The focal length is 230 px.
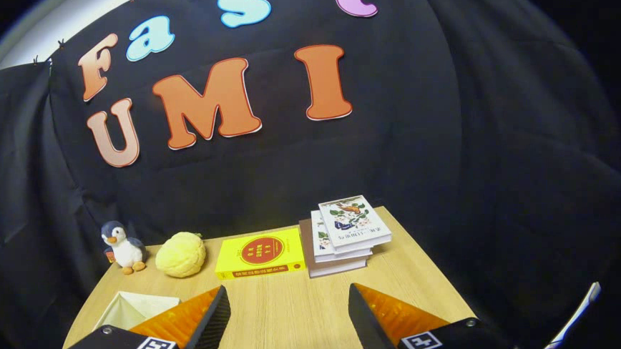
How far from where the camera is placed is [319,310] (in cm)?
44.3

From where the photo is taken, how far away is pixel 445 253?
3.068ft

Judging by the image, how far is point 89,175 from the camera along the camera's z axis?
774 mm

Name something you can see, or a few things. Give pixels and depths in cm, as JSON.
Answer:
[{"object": "yellow book", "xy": [260, 252], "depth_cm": 63.8}, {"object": "yellow plush ball", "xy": [182, 254], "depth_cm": 57.2}, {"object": "toy penguin", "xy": [123, 247], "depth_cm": 60.6}]

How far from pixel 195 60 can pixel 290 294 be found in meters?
0.898

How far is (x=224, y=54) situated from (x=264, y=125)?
333 millimetres

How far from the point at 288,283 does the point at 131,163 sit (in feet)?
2.744

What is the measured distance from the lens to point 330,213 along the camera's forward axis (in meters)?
0.700

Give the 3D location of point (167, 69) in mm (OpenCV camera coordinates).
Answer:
(-504, -462, 666)

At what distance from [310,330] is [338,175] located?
0.608 meters

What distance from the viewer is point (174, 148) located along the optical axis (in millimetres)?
778

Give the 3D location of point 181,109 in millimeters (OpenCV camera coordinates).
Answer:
(-455, -281, 728)

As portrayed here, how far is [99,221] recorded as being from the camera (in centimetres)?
83.9

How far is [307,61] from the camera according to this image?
2.347 ft

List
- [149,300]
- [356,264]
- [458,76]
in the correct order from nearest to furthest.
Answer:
[149,300] < [356,264] < [458,76]

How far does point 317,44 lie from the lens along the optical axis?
69.6 cm

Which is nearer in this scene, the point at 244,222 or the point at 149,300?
the point at 149,300

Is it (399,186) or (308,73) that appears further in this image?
(399,186)
